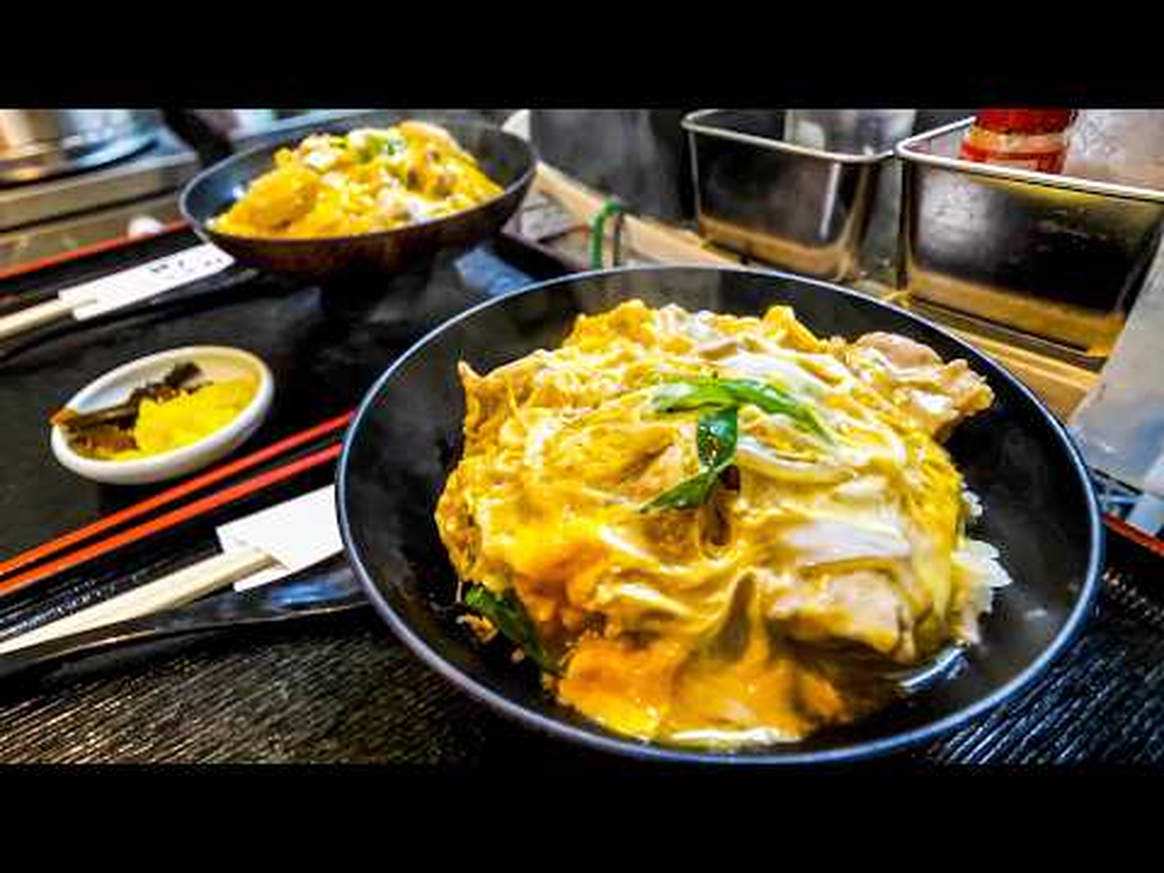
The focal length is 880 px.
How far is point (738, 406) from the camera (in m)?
0.195
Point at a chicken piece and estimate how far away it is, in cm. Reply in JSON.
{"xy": [922, 381], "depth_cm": 21.4}
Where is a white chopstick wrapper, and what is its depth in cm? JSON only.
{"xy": [287, 537], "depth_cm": 26.1}
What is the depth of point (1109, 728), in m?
0.205
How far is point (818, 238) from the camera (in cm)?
31.6
